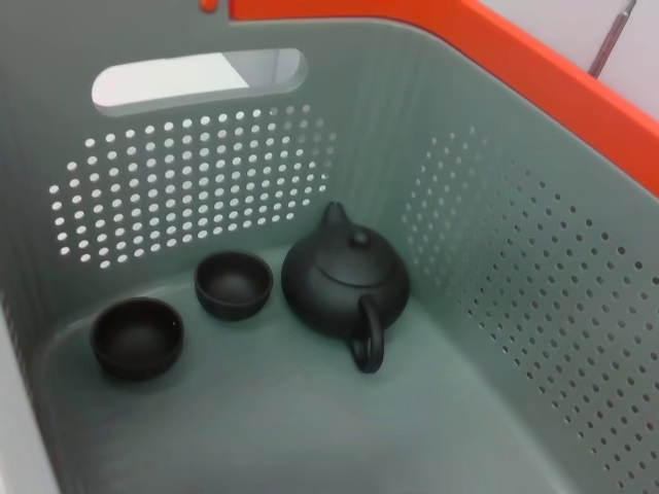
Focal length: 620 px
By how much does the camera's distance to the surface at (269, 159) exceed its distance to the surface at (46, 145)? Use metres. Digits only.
0.088
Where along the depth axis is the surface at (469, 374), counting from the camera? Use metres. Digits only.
0.405
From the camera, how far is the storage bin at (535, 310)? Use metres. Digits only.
0.352
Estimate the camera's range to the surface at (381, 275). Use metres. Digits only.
0.390
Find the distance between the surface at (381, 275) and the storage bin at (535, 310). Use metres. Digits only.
0.094
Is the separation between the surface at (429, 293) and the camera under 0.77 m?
Yes.
